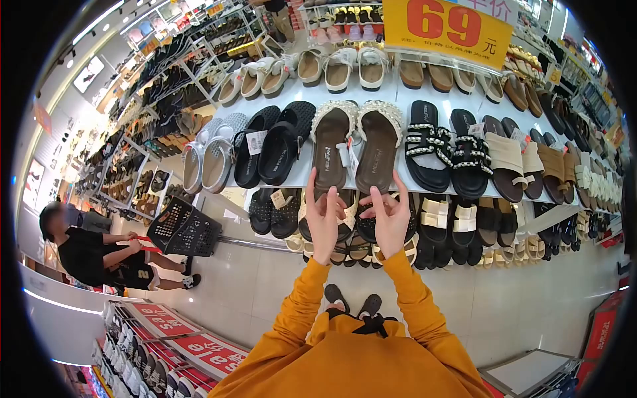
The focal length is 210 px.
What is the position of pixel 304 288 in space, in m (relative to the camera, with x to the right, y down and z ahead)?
(-0.041, 0.157, 0.373)

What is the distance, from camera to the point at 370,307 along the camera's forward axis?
1.292 metres

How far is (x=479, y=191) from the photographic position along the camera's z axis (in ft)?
1.030

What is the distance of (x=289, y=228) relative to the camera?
2.266ft

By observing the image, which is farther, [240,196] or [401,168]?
[240,196]

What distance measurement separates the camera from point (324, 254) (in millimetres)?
373

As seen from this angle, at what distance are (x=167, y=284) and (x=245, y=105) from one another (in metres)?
1.715

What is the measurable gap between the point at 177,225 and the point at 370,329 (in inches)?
69.51

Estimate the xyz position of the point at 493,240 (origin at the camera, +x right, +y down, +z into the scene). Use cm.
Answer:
(58.7, 11.5, 53.0)

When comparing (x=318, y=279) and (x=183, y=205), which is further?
(x=183, y=205)

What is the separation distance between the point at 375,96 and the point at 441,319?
546mm

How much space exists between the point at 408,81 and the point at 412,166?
27.6 centimetres

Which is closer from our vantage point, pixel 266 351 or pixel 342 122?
pixel 266 351

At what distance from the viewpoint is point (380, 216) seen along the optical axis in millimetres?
342

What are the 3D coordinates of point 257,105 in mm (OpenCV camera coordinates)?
(-203, -302, 525)

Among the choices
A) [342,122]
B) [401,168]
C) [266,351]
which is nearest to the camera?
[266,351]

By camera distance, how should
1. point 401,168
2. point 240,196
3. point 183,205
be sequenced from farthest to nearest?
point 183,205, point 240,196, point 401,168

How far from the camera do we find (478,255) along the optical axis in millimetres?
793

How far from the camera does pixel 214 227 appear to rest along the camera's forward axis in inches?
63.07

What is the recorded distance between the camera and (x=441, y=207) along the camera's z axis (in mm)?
559

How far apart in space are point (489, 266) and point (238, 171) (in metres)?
1.687

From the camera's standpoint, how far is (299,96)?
50.9 centimetres

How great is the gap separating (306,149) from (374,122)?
0.161 meters
